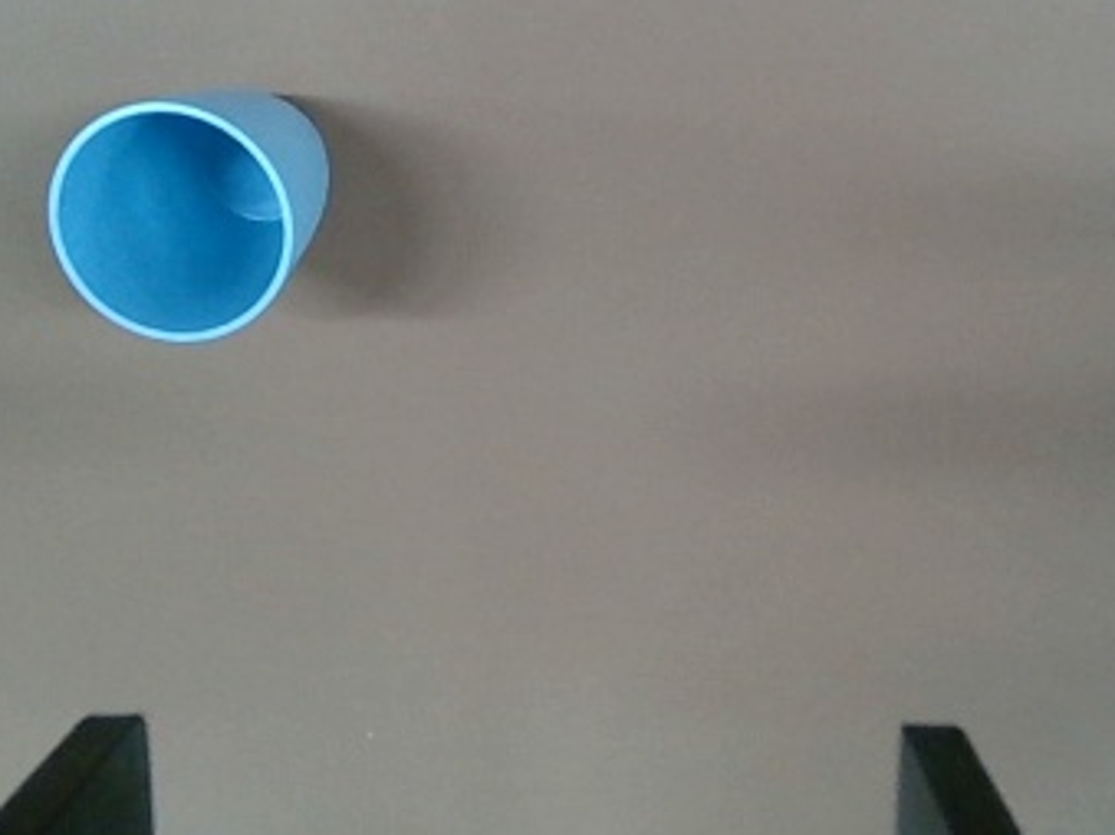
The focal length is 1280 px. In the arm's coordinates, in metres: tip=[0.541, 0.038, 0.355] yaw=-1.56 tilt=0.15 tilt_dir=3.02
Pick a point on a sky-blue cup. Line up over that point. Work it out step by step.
Sky-blue cup: pixel (185, 202)
Where the gripper would land: (600, 206)
Offset right in the image: about -0.158 m
Offset up in the image: about 0.008 m
Image right, in the arm's axes = (cos(yaw), sin(yaw)) = (cos(-1.56), sin(-1.56)) = (0.011, -1.000)
Image up, in the arm's axes = (-sin(yaw), cos(yaw)) = (1.000, 0.011)
Move = offset right * image right + offset up * image up = -0.158 * (0.011, -1.000) + 0.008 * (1.000, 0.011) = (0.006, 0.158) m
Goal = tip + move = (0.541, 0.038) + (0.006, 0.158) = (0.547, 0.196) m
Distance to move = sqrt(0.006^2 + 0.158^2) = 0.158 m
Lined up before moving (within 0.02 m)? 0.158 >= 0.02, so no
